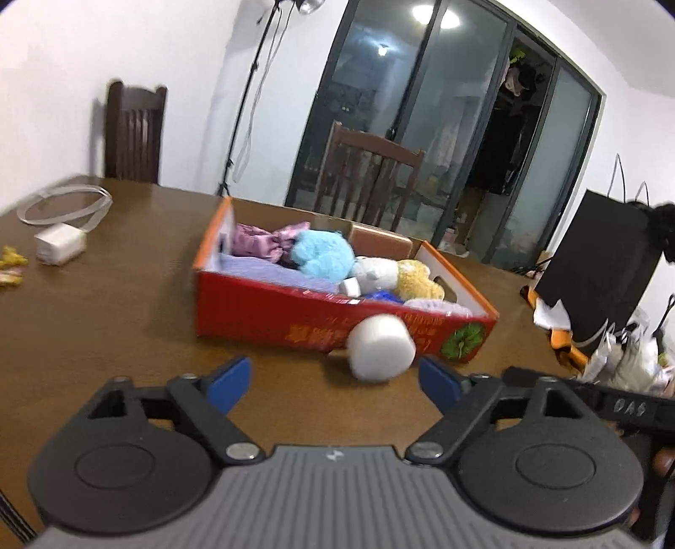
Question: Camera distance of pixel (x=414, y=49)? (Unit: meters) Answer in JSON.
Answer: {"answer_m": 1.64}

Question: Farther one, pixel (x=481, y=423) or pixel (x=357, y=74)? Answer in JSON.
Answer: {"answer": "pixel (x=357, y=74)"}

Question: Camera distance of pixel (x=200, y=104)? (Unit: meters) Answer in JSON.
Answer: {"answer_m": 1.37}

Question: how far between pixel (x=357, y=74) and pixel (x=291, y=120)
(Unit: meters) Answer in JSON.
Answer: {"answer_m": 0.55}

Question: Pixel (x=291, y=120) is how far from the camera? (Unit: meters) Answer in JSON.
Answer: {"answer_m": 1.69}

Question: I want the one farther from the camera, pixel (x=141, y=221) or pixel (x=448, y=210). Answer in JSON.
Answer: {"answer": "pixel (x=448, y=210)"}

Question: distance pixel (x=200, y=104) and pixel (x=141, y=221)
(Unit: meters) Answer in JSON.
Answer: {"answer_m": 1.33}

